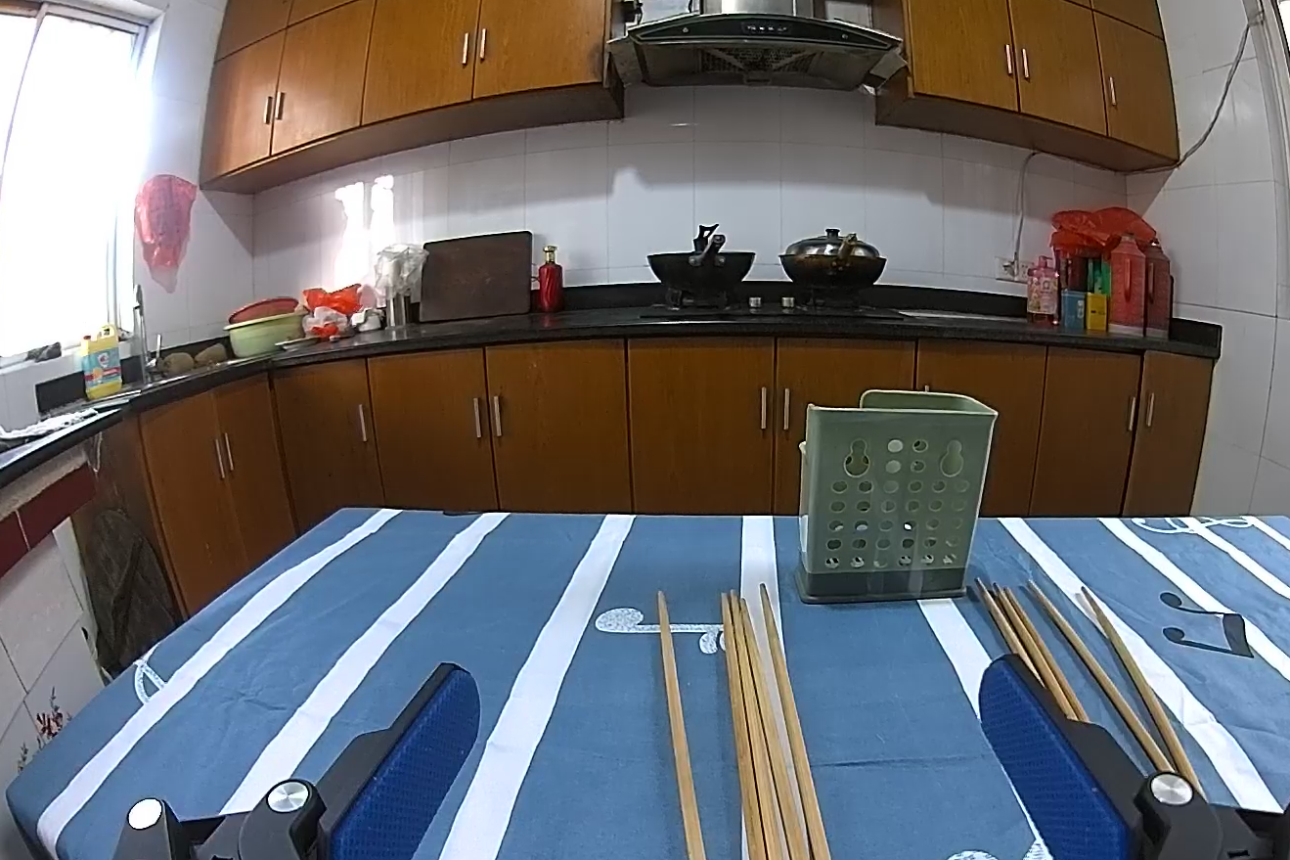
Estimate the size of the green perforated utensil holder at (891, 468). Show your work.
Physical span ~ 15.5 cm
Edge pixels: (893, 599), (900, 390)
Span in the image = sqrt((900 - 893)**2 + (599 - 390)**2) = 209 px
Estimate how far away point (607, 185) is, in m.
1.853
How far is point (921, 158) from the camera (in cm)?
186.0
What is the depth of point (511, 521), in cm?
56.2
